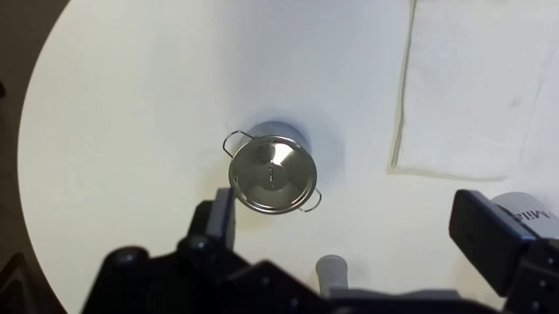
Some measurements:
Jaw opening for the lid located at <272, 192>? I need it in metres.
0.097
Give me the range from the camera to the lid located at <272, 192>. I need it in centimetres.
44.5
